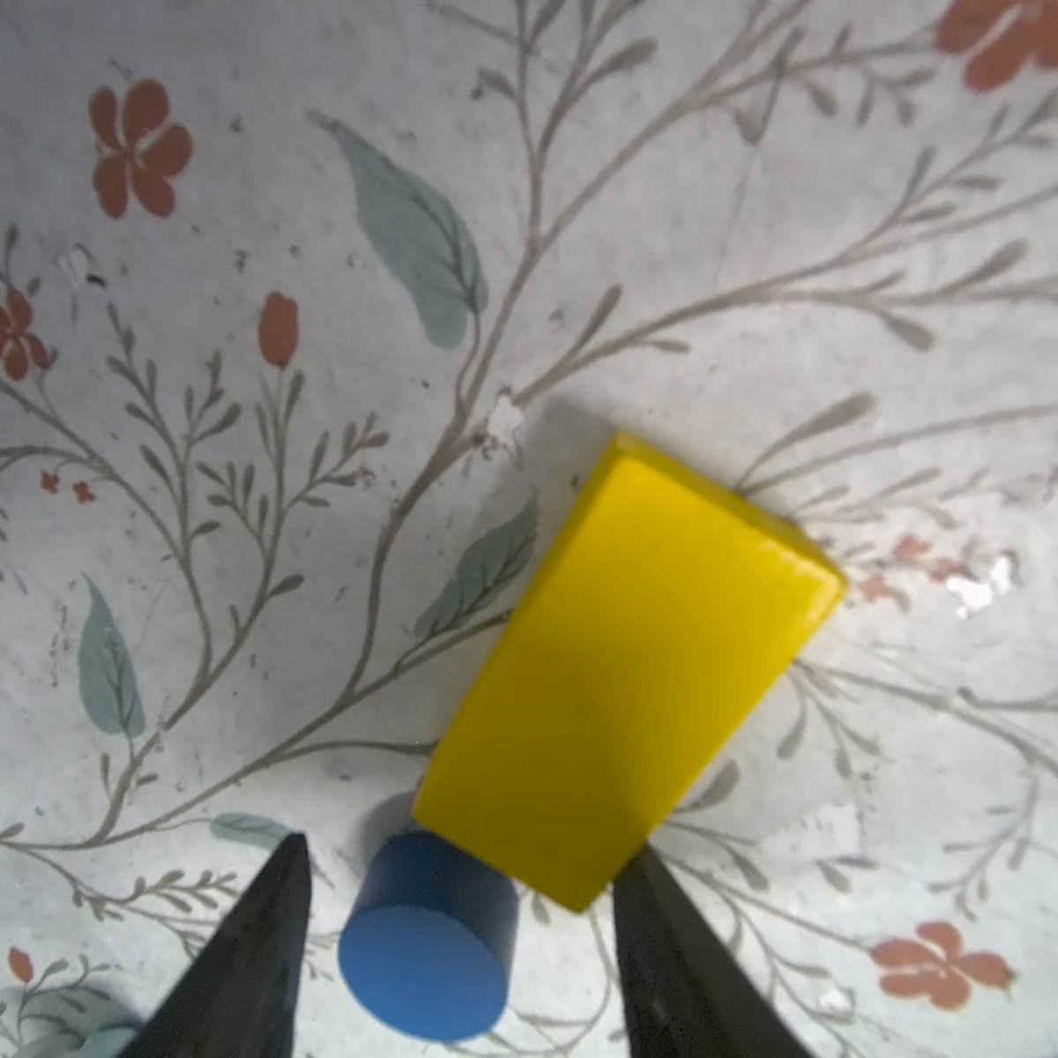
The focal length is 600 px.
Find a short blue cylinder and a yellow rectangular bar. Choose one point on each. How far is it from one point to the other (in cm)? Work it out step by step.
Short blue cylinder: at (428, 935), depth ~ 9.7 cm
Yellow rectangular bar: at (629, 669), depth ~ 7.8 cm
Offset in the image plane ~ 5.3 cm
Depth offset = 9.7 - 7.8 = 1.9 cm
Total distance = sqrt(offset in the image plane**2 + depth offset**2) = sqrt(5.3**2 + 1.9**2) = 5.6 cm
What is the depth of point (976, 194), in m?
0.066
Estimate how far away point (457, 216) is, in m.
0.077
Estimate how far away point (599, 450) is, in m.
0.083
